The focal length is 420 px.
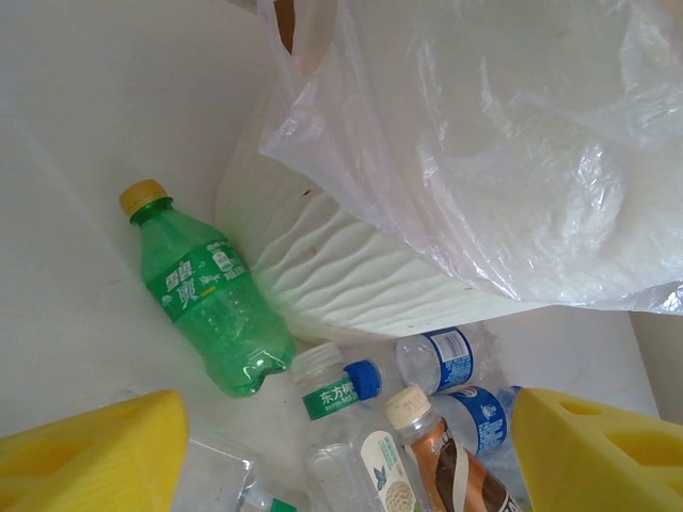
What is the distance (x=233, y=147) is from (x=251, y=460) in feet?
0.86

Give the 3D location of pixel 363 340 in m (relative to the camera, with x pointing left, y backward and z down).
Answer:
(-0.016, -0.321, 0.065)

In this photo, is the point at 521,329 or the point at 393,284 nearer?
the point at 393,284

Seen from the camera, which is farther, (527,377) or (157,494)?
(527,377)

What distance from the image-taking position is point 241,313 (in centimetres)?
27.2

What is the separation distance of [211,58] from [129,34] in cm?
7.3

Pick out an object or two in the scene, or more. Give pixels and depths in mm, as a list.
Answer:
- brown-labelled bottle [457, 478]: 276 mm
- bin [342, 280]: 237 mm
- green bottle [208, 310]: 265 mm

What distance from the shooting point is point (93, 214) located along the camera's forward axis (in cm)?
29.9

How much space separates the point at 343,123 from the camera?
14.1 centimetres

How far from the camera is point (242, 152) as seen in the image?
0.936 ft

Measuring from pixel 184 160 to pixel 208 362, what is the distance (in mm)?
176

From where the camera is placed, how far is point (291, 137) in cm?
14.5

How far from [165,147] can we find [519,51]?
0.31 metres

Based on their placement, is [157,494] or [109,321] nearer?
[157,494]

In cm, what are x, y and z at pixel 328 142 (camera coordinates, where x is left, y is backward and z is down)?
(0.5, -14.4, -3.9)

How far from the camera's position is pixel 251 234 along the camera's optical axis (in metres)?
0.28

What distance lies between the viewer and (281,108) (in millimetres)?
149

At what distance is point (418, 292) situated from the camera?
8.43 inches
